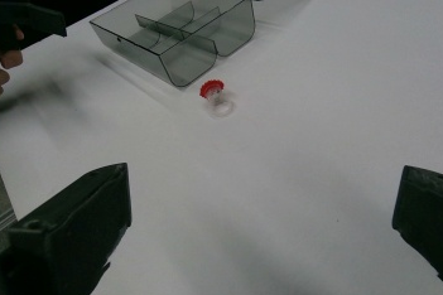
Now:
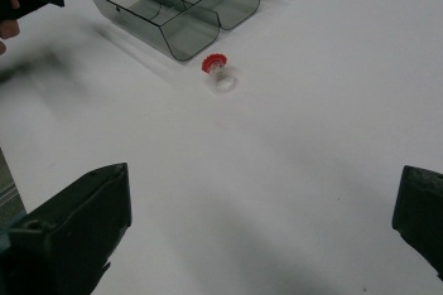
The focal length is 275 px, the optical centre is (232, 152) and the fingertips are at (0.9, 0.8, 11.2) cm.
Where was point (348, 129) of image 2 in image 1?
[346, 149]
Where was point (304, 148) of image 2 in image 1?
[302, 169]
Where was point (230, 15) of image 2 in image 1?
[226, 43]
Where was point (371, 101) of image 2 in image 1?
[367, 121]
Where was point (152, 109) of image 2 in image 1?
[151, 134]
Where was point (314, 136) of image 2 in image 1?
[312, 157]
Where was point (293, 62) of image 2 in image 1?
[288, 86]
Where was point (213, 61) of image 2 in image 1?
[211, 87]
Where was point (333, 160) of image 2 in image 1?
[332, 180]
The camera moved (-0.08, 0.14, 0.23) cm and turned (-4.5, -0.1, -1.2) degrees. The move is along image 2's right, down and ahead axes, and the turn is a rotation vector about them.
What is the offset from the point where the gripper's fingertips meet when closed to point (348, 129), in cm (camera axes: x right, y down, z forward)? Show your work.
Same point in image 1: (346, 149)
Lens distortion: small
Without the rotation = (346, 149) rotated by (4.5, 0.1, 1.2) degrees = (347, 130)
Shift in x = 347 - 348 = -1 px, too small to triangulate
Estimated depth ≈ 18.2 cm
Right of the camera = (x - centre x) × depth / focal length = (348 - 232) × 18.2 / 275 = 7.7 cm
Down from the camera = (y - centre y) × depth / focal length = (129 - 152) × 18.2 / 275 = -1.5 cm
From the fingertips = (right, down, depth) - fingertips = (7.7, -1.5, 18.2) - (0.9, 0.8, 11.2) = (6.8, -2.3, 7.0) cm
Is that point where the fingertips would close? no
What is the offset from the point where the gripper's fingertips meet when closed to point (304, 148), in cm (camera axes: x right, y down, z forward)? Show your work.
Same point in image 1: (302, 169)
Lens distortion: small
Without the rotation = (302, 169) rotated by (4.5, 0.1, 1.2) degrees = (302, 149)
Shift in x = 302 - 304 = -2 px, too small to triangulate
Estimated depth ≈ 18.3 cm
Right of the camera = (x - centre x) × depth / focal length = (304 - 232) × 18.3 / 275 = 4.8 cm
Down from the camera = (y - centre y) × depth / focal length = (148 - 152) × 18.3 / 275 = -0.3 cm
From the fingertips = (right, down, depth) - fingertips = (4.8, -0.3, 18.3) - (0.9, 0.8, 11.2) = (3.9, -1.1, 7.1) cm
Is that point where the fingertips would close? no
